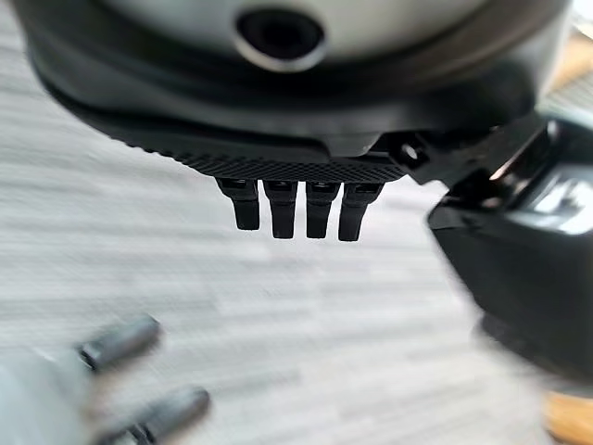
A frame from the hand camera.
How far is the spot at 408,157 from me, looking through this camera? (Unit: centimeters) 7.1cm
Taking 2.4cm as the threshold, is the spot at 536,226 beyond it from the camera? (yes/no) Yes
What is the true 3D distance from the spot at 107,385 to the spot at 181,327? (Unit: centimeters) 14.7cm
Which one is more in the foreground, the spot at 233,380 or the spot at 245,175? The spot at 245,175
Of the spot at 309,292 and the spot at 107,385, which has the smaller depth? The spot at 107,385
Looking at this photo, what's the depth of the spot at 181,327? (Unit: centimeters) 57.2cm
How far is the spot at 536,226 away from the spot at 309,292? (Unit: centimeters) 66.2cm
